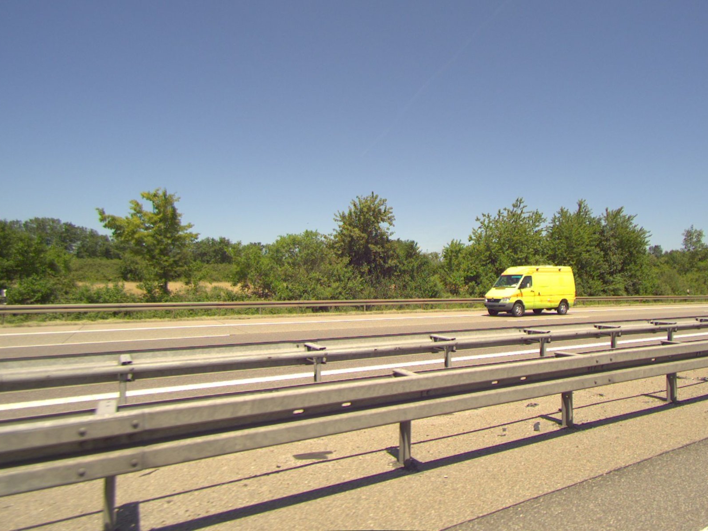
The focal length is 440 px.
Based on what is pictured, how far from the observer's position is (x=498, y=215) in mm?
35317

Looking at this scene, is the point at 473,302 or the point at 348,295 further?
the point at 473,302

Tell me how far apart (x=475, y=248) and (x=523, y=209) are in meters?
5.23

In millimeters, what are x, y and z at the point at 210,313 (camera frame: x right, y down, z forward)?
(-7341, 2340, 22829)

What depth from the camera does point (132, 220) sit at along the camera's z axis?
73.5 feet

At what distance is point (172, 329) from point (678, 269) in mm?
59465

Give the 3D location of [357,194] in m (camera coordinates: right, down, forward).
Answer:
(0.27, -4.38, 27.94)

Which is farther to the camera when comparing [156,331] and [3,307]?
[156,331]

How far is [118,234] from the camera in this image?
79.8ft

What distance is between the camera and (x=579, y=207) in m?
40.0

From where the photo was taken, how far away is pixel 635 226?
136 feet

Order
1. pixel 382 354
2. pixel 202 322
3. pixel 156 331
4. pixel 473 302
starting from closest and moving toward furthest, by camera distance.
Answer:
pixel 382 354 → pixel 156 331 → pixel 202 322 → pixel 473 302

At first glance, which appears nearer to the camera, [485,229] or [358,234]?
[358,234]

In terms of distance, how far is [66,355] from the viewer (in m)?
9.30

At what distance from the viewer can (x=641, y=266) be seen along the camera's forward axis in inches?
1676

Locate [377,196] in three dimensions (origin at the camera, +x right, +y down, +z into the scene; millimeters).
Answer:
(1581, -4391, 28894)

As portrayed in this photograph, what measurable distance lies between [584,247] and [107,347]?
132 ft

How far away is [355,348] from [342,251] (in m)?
23.0

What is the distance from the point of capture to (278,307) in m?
24.6

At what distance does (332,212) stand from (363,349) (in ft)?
84.3

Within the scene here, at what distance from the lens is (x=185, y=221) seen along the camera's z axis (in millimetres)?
26040

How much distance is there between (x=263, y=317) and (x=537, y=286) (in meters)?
14.0

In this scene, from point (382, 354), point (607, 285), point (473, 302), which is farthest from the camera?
point (607, 285)
